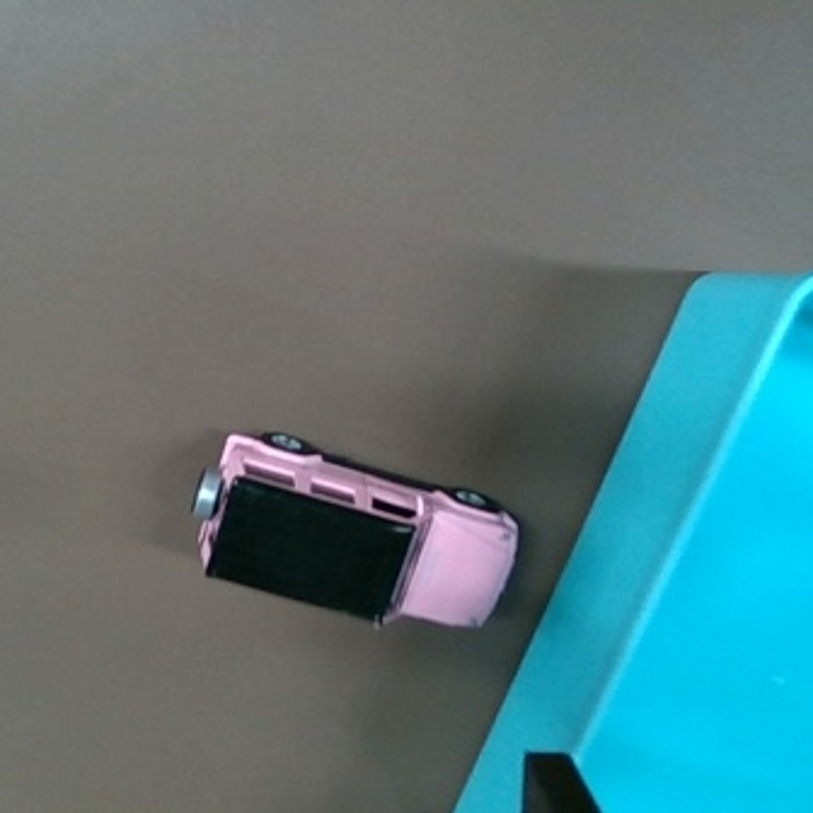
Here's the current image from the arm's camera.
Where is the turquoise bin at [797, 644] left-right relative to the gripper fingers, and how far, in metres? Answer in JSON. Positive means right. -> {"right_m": 0.217}
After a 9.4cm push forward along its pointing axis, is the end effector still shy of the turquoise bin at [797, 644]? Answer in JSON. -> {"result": true}
